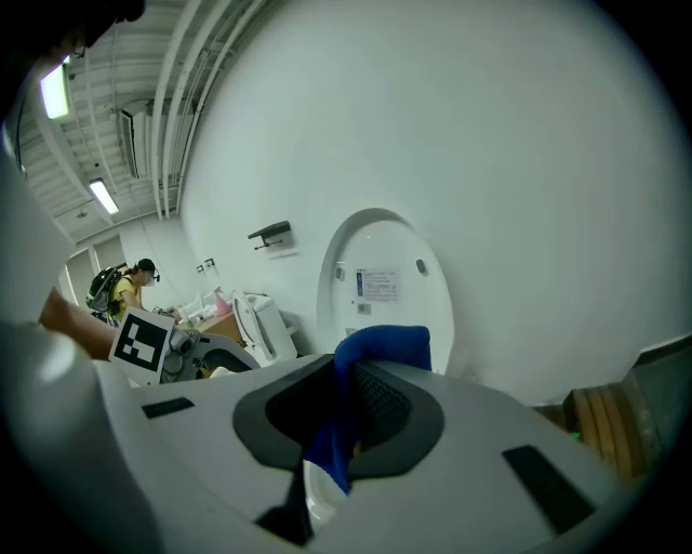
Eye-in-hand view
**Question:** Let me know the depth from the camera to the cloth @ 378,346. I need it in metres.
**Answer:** Its depth is about 0.102 m.

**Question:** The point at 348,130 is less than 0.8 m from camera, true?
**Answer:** Yes

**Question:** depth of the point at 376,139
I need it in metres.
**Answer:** It's roughly 0.423 m from the lens.

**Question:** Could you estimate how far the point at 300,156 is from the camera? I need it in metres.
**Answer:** Depth: 0.593 m.

